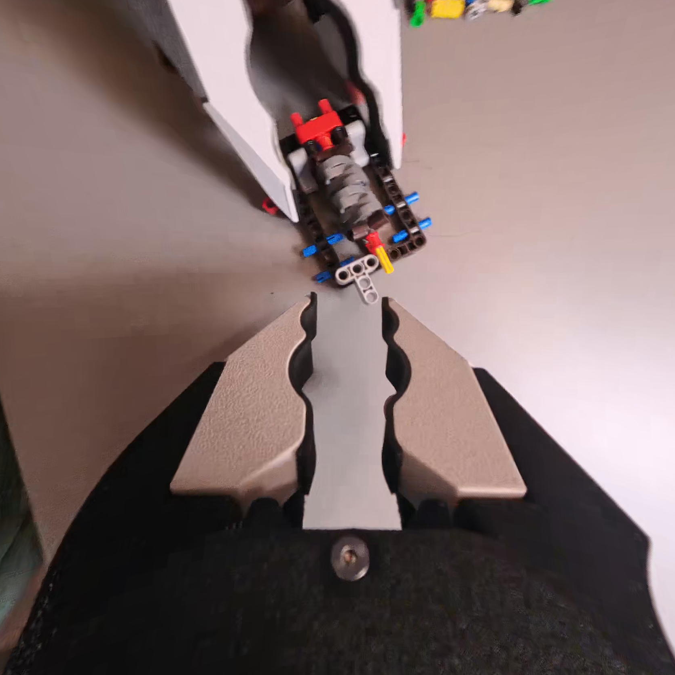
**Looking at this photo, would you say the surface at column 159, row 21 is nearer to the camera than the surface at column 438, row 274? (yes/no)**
yes

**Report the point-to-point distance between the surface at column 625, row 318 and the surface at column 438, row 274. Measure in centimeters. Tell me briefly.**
Around 11.3 centimetres.

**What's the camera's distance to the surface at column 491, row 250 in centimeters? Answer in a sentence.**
It's about 18.5 centimetres away.

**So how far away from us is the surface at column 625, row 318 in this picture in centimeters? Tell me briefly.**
Looks like 18.3 centimetres.

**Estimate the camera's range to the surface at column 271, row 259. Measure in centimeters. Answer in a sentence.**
I'd estimate 18.9 centimetres.

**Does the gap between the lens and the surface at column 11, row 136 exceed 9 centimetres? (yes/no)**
yes

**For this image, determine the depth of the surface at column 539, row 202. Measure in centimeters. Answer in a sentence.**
It's 18.4 centimetres away.

